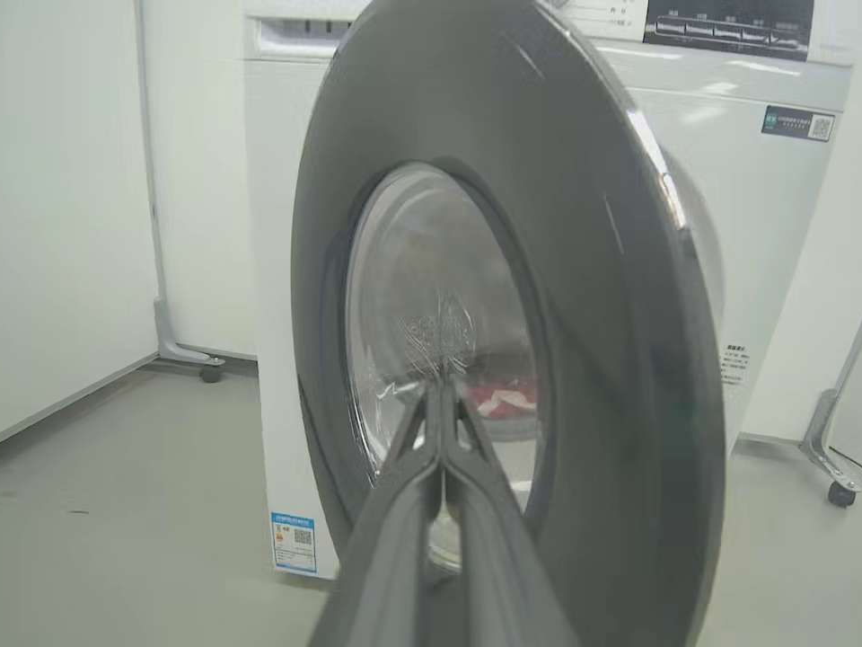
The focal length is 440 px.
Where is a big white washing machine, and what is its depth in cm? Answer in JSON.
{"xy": [754, 164], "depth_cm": 40.8}
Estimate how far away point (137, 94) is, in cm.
99.2
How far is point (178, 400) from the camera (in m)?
1.153
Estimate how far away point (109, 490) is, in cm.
81.6
